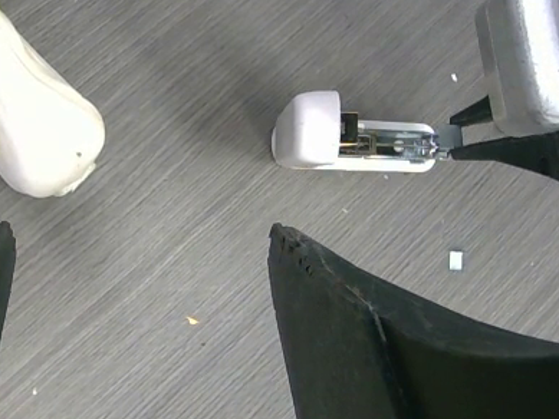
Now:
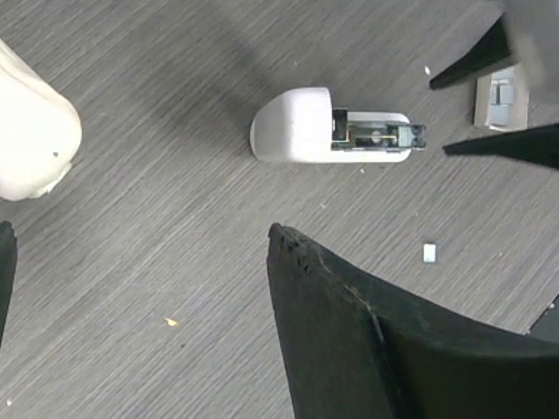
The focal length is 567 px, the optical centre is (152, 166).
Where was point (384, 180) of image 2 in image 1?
[408, 187]
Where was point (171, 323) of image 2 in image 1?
[192, 322]
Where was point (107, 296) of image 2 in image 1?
[129, 293]
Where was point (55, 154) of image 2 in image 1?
[78, 154]
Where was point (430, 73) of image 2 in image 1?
[457, 80]
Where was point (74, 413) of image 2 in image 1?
[96, 406]
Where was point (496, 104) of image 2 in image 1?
hidden
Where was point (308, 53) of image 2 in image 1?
[331, 60]
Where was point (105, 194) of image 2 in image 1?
[129, 195]
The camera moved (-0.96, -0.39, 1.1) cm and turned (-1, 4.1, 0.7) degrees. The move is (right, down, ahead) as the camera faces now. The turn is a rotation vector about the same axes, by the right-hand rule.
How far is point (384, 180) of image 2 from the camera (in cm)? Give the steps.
Match in image 1: (408, 187)
Lens distortion: small
With the camera's turn undone = (408, 187) rotated by (1, -4.1, -0.7) degrees = (361, 174)
Parallax in x = 361 − 384 = -23 px
Pixels from centre = 361 − 152 = 209 px
Depth = (focal length × move right − pixels from centre × move ahead) ÷ parallax = (567 × (-0.96) − 209 × 1.1) ÷ (-23) = (-544.32 − 229.9) ÷ (-23) = -774.22 ÷ (-23) = 33.7 cm
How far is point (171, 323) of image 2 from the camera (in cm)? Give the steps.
Match in image 1: (192, 322)
Lens distortion: small
With the camera's turn undone = (192, 322) rotated by (1, -4.1, -0.7) degrees = (153, 311)
Parallax in x = 153 − 171 = -18 px
Pixels from centre = 153 − 152 = 1 px
Depth = (focal length × move right − pixels from centre × move ahead) ÷ parallax = (567 × (-0.96) − 1 × 1.1) ÷ (-18) = (-544.32 − 1.1) ÷ (-18) = -545.42 ÷ (-18) = 30.3 cm
